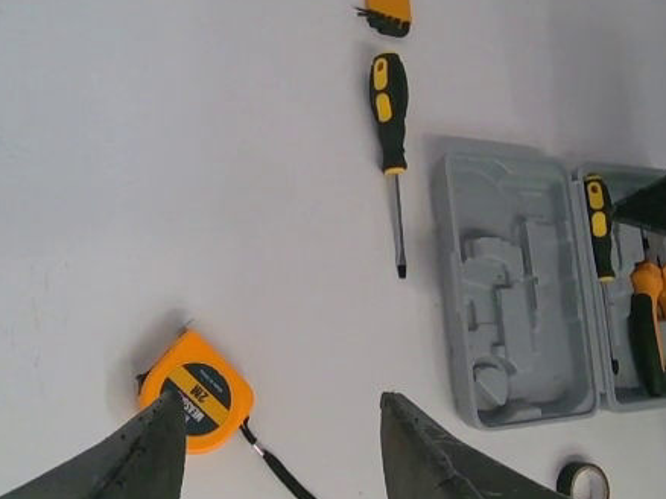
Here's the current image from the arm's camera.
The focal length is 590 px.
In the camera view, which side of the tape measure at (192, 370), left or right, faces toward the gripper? Right.
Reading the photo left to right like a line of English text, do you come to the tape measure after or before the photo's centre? Before.
